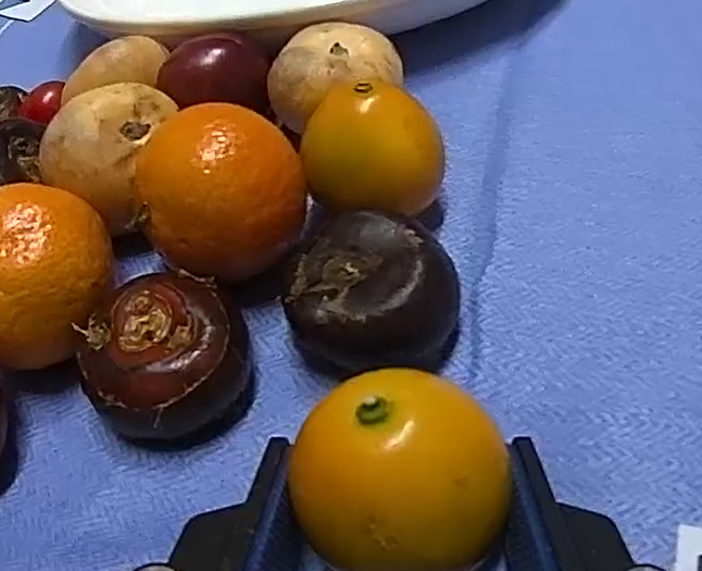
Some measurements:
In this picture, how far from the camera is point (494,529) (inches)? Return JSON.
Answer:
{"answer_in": 4.0}
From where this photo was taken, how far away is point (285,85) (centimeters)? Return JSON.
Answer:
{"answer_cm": 19.7}
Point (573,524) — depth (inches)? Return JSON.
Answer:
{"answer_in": 3.4}
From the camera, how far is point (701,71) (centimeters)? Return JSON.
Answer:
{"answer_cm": 21.4}
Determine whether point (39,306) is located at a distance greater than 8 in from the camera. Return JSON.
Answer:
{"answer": false}
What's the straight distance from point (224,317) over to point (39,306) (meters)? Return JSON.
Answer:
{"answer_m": 0.045}
